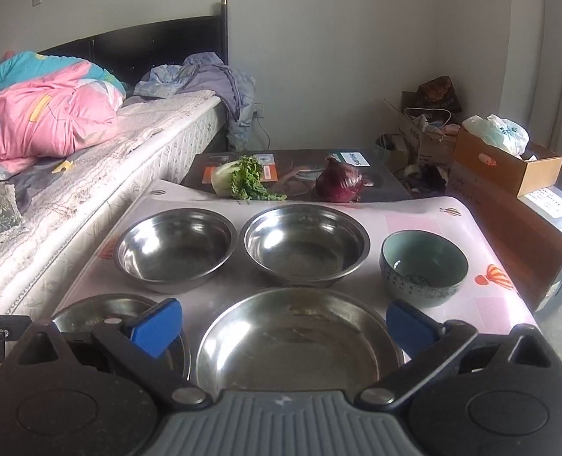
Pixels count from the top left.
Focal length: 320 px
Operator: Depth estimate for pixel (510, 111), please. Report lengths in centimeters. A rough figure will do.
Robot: 116 centimeters.
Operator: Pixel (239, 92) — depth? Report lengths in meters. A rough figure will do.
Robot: 1.49 meters.
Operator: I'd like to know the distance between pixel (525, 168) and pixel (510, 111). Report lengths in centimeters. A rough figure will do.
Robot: 67 centimeters.
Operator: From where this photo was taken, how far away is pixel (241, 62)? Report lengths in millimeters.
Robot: 1687 millimeters.
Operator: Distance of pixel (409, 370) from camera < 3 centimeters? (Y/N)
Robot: N.
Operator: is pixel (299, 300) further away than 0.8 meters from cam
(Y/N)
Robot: N.
